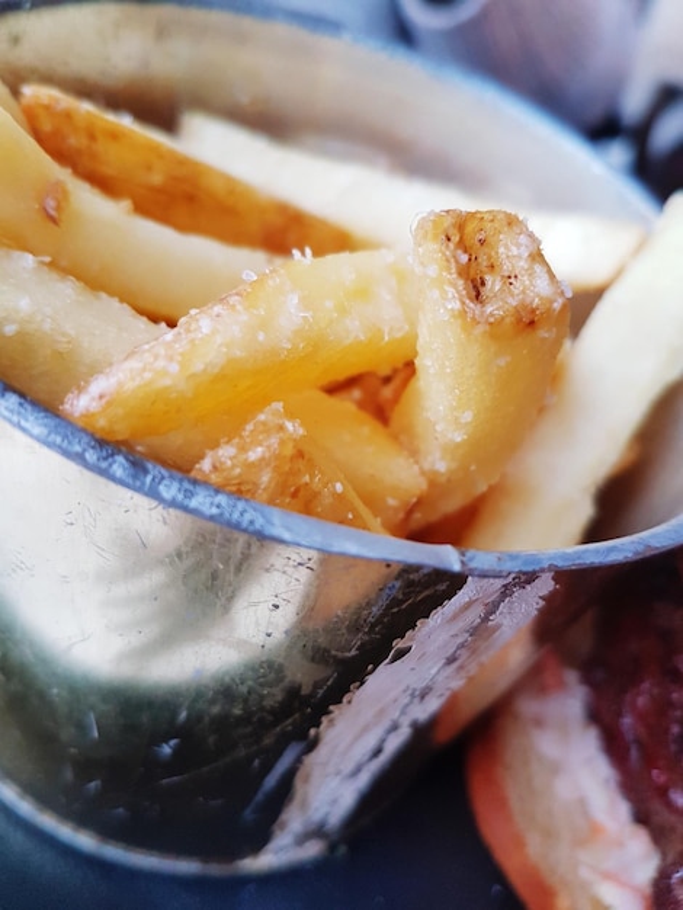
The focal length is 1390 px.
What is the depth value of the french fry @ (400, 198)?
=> Approximately 0.186m
